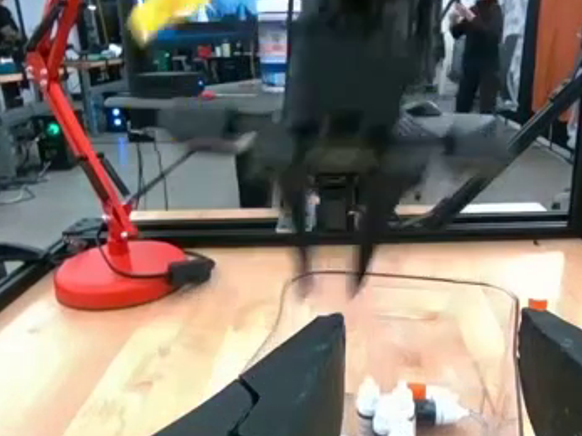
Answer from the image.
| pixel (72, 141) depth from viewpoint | 672 millimeters |
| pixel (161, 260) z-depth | 658 millimeters |
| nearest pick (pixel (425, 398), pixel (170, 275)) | pixel (425, 398) |
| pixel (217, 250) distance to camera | 758 millimeters |
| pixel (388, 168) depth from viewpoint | 275 millimeters |
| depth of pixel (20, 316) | 613 millimeters |
